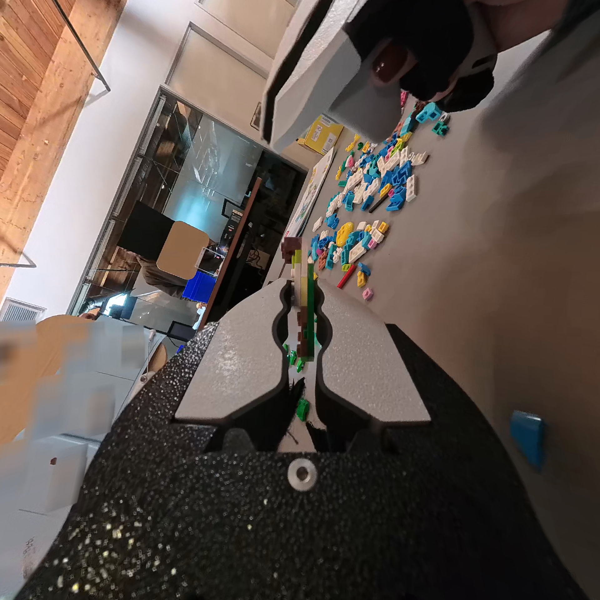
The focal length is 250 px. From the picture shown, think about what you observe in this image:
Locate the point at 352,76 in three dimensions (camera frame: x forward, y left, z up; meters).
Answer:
(0.110, -0.023, 0.098)

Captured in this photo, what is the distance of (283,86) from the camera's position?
123 mm

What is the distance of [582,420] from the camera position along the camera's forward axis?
0.079 meters

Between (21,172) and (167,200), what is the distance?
1517mm

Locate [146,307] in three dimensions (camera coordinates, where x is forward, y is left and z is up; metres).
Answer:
(3.625, 2.212, -0.110)

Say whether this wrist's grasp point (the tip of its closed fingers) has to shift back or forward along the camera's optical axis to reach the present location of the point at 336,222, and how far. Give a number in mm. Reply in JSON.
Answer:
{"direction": "forward", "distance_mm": 199}

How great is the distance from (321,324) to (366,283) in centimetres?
13.5

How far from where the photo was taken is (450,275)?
144 mm

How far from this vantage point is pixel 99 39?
3042mm

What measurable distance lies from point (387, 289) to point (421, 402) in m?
0.135

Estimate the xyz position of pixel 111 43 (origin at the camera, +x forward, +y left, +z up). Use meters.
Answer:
(3.142, 2.350, 3.196)

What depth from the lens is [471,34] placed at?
11.3 cm

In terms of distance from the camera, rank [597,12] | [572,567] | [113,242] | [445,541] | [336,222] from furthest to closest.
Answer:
[113,242]
[336,222]
[597,12]
[572,567]
[445,541]

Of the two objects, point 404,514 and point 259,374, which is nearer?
point 404,514

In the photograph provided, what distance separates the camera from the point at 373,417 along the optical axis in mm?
64

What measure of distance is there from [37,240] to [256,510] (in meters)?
4.511

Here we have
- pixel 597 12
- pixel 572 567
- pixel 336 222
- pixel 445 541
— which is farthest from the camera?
pixel 336 222

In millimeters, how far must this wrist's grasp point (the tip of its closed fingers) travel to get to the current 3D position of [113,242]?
4330

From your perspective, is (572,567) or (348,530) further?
(572,567)

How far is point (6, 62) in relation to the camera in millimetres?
2487

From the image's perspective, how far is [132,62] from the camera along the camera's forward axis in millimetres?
3229

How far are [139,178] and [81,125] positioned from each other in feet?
2.571

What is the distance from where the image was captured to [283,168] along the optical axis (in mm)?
4021

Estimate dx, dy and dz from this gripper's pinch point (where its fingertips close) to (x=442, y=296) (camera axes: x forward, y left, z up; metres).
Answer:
(0.000, -0.081, -0.007)

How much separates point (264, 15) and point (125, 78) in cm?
221.0

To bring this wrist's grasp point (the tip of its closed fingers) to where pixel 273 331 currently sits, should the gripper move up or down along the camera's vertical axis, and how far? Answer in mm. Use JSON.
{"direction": "down", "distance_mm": 21}

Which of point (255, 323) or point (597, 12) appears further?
point (597, 12)
